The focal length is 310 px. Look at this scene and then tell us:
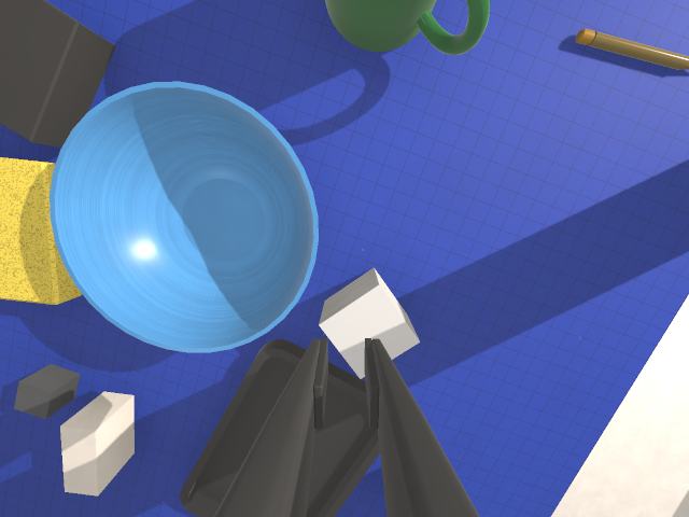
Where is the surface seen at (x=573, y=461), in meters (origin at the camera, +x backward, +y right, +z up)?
(-0.282, 0.210, -0.186)

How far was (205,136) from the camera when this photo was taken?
21.1cm

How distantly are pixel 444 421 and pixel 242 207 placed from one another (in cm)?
25.4

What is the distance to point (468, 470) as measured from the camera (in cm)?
28.6

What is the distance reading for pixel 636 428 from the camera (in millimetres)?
960

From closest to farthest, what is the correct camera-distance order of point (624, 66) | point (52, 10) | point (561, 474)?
point (52, 10), point (624, 66), point (561, 474)

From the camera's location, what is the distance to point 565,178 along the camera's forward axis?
0.763ft

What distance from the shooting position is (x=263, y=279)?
23.8 centimetres

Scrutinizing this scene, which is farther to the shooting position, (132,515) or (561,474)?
(132,515)

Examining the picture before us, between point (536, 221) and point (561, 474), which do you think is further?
point (561, 474)

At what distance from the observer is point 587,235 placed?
0.789 feet

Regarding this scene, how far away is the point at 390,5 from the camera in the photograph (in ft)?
0.542

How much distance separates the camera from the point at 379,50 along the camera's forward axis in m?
0.215

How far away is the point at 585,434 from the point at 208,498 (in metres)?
0.355

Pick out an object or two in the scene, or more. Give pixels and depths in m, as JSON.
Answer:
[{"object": "tray", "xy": [333, 444], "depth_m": 0.280}, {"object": "sponge", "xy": [29, 236], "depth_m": 0.220}, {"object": "bowl", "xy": [184, 217], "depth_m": 0.241}, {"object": "pen", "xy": [632, 50], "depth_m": 0.208}, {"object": "block", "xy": [366, 319], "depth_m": 0.206}, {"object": "cube", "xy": [46, 391], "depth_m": 0.249}]

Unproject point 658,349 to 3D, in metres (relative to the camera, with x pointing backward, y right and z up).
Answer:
(-0.906, 0.926, -0.268)

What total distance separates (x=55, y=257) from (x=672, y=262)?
472 millimetres

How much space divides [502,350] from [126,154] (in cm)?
32.1
